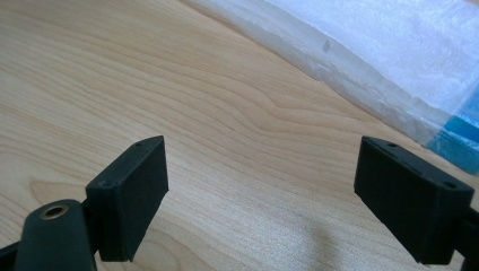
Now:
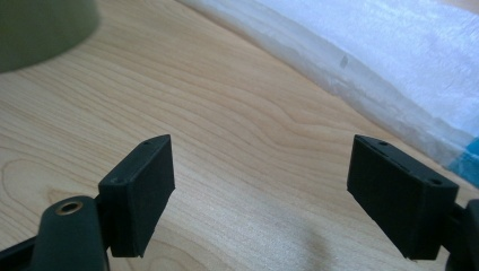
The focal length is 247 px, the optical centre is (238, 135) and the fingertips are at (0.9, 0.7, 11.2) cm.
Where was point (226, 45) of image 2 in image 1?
[210, 34]
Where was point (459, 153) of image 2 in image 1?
[436, 131]
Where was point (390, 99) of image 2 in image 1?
[371, 82]
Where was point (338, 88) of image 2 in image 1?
[321, 73]
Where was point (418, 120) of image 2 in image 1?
[398, 100]
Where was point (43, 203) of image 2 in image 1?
[25, 194]
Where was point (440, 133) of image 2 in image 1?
[418, 113]
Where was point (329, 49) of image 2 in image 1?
[312, 34]
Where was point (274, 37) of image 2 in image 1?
[258, 24]
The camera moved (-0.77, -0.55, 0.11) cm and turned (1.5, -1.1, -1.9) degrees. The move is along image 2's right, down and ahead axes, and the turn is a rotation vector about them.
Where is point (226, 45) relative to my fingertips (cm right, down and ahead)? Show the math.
In image 1: (210, 34)
Lens distortion: small
Without the rotation = (210, 34) rotated by (-1.5, 1.1, 1.9) degrees = (218, 41)
Parallax in x = 218 - 226 = -8 px, too small to triangulate
Estimated depth ~ 24.2 cm
Right of the camera = (x - centre x) * depth / focal length = (226 - 238) * 24.2 / 247 = -1.2 cm
Down from the camera = (y - centre y) * depth / focal length = (45 - 135) * 24.2 / 247 = -8.8 cm
Offset = (right, down, depth) - fingertips = (-1.2, -8.8, 24.2) - (0.9, 0.7, 11.2) = (-2.1, -9.5, 13.0) cm
Between the fingers? no
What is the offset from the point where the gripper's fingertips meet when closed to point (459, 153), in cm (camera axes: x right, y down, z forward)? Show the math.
In image 1: (436, 131)
Lens distortion: small
Without the rotation = (436, 131) rotated by (-1.5, 1.1, 1.9) degrees = (444, 144)
Parallax in x = 444 - 459 = -15 px
Pixels from centre = 444 - 238 = 206 px
Depth = (focal length * move right - pixels from centre * move ahead) / parallax = (247 * (-0.77) - 206 * 0.11) / (-15) = (-190.19 - 22.66) / (-15) = -212.85 / (-15) = 14.2 cm
Right of the camera = (x - centre x) * depth / focal length = (459 - 238) * 14.2 / 247 = 12.7 cm
Down from the camera = (y - centre y) * depth / focal length = (153 - 135) * 14.2 / 247 = 1.0 cm
Offset = (right, down, depth) - fingertips = (12.7, 1.0, 14.2) - (0.9, 0.7, 11.2) = (11.8, 0.3, 3.0) cm
Between the fingers? no
